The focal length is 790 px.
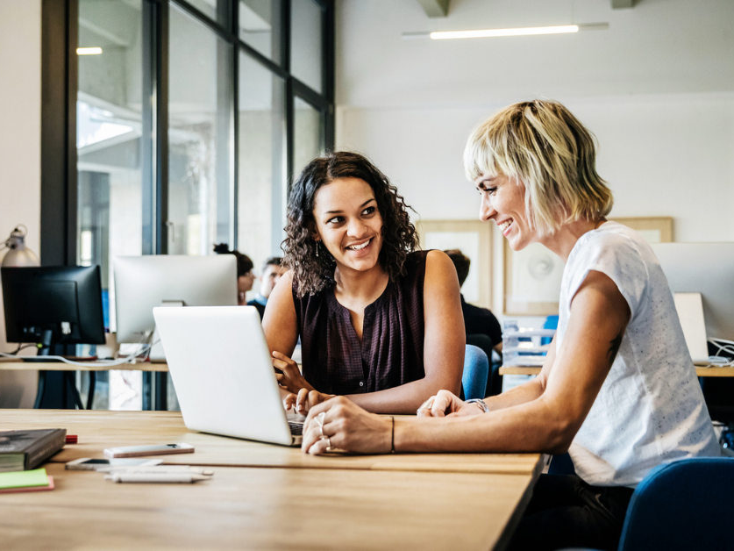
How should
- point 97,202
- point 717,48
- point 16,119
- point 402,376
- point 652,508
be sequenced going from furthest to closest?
point 717,48, point 97,202, point 16,119, point 402,376, point 652,508

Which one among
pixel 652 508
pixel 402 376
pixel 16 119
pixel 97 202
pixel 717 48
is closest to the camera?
pixel 652 508

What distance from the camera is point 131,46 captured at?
4.52 m

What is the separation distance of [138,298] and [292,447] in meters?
2.03

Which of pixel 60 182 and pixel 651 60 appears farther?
pixel 651 60

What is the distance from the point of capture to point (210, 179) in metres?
5.46

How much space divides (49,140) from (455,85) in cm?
445

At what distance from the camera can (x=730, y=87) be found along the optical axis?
696 centimetres

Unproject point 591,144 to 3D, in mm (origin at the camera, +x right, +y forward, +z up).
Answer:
(398, 1417, 233)

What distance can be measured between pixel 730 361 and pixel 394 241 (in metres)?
1.91

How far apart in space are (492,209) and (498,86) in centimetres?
610

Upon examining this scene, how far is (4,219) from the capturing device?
351 cm

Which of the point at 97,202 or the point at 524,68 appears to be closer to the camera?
the point at 97,202

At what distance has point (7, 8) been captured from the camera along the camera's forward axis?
353 cm

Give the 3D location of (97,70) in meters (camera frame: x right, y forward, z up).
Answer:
(-1.47, 4.25, 1.12)

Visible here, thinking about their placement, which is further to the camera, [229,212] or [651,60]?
[651,60]

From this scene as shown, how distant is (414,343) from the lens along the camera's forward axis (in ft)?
6.21

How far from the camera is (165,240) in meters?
4.76

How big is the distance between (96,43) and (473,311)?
8.17 ft

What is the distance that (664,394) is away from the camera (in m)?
1.28

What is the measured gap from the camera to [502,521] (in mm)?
871

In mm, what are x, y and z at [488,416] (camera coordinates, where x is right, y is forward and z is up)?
(188, 1234, -219)

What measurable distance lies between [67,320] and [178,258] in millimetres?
537
